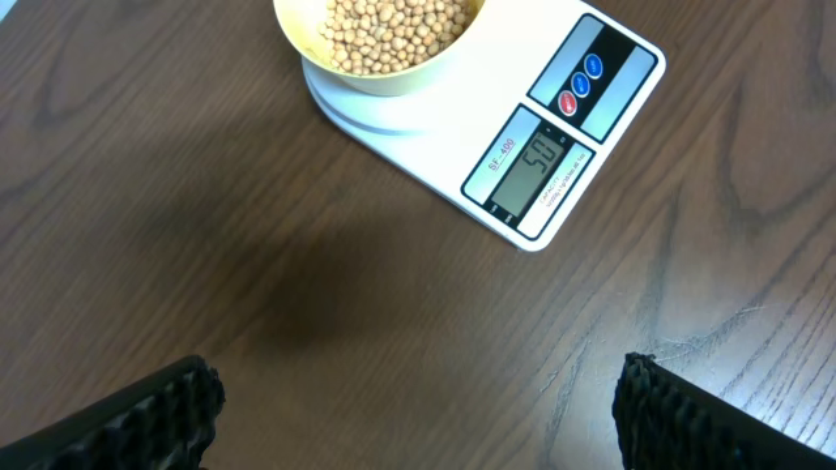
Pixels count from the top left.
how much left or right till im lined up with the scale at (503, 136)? right 2.0 in
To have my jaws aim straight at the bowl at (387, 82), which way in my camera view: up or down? up
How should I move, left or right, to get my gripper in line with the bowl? left
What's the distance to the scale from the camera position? 10.2 in
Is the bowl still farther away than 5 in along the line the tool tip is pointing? yep
